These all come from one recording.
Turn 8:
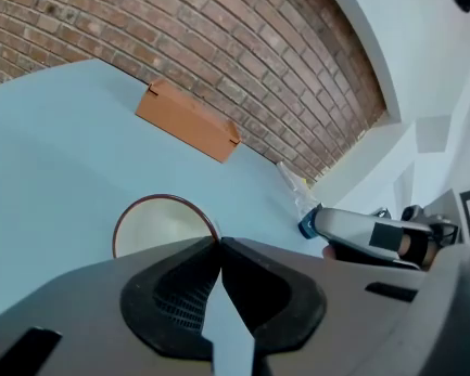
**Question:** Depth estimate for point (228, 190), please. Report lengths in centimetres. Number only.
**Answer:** 35.3

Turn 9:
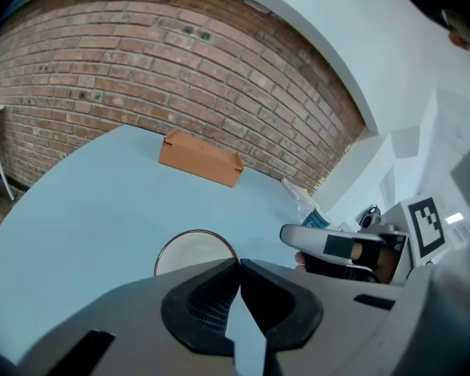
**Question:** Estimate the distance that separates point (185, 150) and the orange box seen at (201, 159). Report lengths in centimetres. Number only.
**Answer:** 5.1

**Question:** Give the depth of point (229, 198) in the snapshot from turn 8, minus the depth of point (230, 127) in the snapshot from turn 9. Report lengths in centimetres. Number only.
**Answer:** -21.1

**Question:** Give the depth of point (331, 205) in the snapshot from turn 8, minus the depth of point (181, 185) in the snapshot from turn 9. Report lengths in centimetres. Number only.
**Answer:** 57.9

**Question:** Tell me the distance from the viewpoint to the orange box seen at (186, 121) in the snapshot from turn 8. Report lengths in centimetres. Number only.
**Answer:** 31.9

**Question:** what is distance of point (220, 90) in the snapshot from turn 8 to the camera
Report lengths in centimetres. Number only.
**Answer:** 50.2

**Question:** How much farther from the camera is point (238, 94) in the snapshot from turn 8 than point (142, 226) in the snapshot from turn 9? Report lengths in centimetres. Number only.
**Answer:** 34.7

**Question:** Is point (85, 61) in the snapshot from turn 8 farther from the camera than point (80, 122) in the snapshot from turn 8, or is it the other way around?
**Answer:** point (85, 61) in the snapshot from turn 8

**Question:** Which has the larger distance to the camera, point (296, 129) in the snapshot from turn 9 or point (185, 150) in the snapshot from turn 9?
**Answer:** point (296, 129) in the snapshot from turn 9

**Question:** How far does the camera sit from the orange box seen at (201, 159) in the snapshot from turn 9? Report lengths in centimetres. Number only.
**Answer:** 35.0

